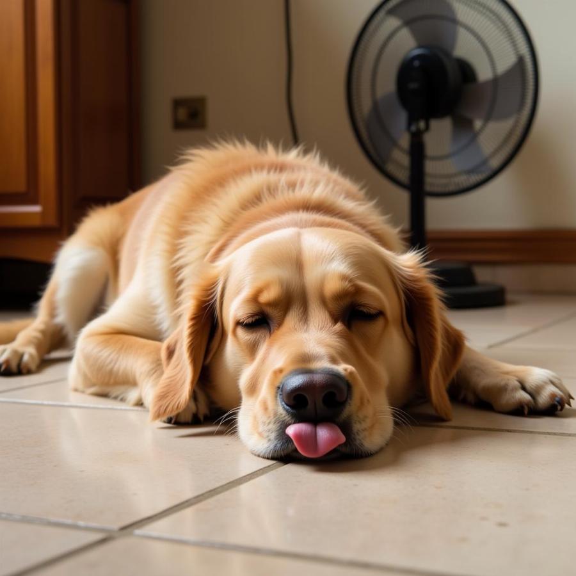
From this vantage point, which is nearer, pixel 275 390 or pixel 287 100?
pixel 275 390

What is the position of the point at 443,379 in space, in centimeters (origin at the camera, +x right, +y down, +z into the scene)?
(29, 17, 162)

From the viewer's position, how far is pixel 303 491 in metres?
1.11

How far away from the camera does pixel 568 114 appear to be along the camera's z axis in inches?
149

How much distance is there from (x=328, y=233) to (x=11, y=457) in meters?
0.64

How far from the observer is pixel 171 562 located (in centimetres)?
86

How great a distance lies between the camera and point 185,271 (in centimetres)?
189

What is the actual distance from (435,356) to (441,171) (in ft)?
6.20

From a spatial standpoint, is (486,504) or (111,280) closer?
(486,504)

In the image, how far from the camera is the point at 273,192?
191cm

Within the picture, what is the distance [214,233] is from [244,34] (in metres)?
2.73

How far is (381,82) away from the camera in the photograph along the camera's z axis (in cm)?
334

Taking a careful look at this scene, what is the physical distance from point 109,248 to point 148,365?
2.92 ft

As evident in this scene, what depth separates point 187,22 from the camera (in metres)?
4.49

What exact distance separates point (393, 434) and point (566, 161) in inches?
107

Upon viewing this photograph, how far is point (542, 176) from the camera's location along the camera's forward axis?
12.7ft

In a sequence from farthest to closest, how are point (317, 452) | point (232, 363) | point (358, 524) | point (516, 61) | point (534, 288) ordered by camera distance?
1. point (534, 288)
2. point (516, 61)
3. point (232, 363)
4. point (317, 452)
5. point (358, 524)

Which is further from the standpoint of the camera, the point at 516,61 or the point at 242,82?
the point at 242,82

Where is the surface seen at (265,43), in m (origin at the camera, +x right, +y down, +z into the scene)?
(-0.11, -1.20, 4.32)

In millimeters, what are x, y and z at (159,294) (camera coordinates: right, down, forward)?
(-286, 14, 1968)

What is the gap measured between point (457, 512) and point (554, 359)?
124 cm

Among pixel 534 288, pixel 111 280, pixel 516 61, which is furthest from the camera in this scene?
pixel 534 288

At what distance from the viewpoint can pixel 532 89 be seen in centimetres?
308
